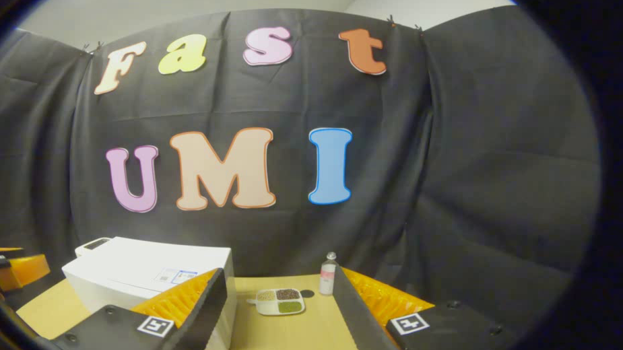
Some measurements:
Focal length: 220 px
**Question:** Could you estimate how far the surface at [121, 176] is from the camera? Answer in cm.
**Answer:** It's roughly 62.5 cm from the lens.

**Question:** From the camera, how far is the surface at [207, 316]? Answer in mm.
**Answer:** Close to 83 mm.

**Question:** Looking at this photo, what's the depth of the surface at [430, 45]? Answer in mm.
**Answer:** Its depth is about 763 mm.

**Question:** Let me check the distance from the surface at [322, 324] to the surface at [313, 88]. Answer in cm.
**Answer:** About 91.8 cm.

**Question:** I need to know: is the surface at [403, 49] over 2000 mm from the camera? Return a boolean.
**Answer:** false

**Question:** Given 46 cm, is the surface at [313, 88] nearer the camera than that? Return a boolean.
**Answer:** false

